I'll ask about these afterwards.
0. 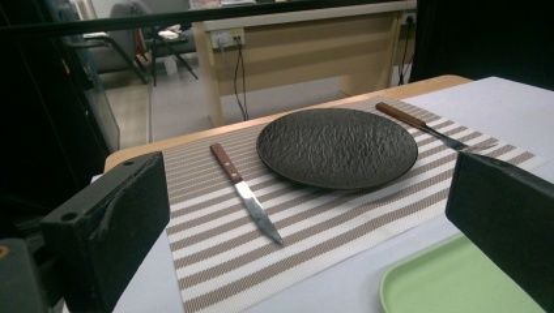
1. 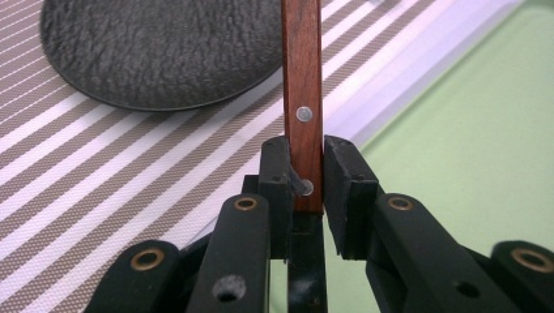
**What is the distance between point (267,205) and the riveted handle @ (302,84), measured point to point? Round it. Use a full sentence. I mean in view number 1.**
Going straight from point (267,205) to the riveted handle @ (302,84) covers 5 centimetres.

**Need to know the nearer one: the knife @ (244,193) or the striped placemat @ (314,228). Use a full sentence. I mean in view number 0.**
Looking at the knife @ (244,193) and the striped placemat @ (314,228), what sits nearer the lens is the striped placemat.

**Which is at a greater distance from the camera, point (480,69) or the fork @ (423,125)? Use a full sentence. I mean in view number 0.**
Depth comparison of point (480,69) and the fork @ (423,125): the farther is point (480,69).

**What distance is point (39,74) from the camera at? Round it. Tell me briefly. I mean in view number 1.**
The distance from the camera to point (39,74) is 22 centimetres.

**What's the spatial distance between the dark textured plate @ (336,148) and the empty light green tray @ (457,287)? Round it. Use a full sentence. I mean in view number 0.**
From the dark textured plate @ (336,148) to the empty light green tray @ (457,287) it is 22 centimetres.

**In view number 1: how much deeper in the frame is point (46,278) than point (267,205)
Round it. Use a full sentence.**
With point (267,205) set to zero depth, point (46,278) sits at 9 centimetres.

